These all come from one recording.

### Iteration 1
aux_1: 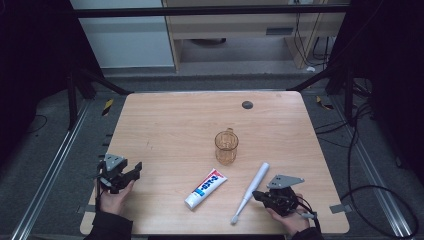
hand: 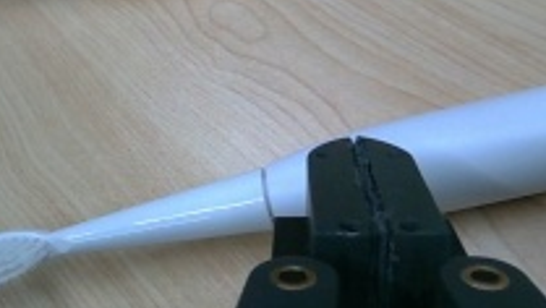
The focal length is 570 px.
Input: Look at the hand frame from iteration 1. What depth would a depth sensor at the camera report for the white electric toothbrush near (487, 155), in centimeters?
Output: 13.1 cm
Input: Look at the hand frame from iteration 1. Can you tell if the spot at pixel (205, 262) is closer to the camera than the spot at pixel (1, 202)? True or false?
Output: true

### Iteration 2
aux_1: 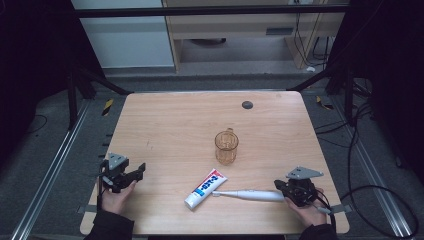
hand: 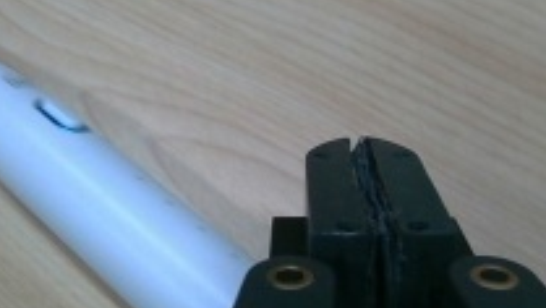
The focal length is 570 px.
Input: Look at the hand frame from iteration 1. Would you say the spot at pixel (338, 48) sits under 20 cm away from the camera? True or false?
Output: true
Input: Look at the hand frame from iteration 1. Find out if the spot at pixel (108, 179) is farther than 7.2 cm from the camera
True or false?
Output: true
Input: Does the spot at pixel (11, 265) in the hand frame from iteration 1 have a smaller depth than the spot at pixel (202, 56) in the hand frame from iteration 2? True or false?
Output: true
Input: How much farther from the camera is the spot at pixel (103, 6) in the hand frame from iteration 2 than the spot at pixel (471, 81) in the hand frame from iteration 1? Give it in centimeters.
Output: 2.9 cm
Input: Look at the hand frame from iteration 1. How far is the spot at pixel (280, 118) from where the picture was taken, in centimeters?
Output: 16.5 cm
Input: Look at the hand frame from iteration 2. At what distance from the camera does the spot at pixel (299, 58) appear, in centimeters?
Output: 17.1 cm
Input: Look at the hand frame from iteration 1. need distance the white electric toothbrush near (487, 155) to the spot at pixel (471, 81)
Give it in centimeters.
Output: 3.5 cm
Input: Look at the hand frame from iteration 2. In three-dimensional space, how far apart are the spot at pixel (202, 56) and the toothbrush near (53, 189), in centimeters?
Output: 6.0 cm
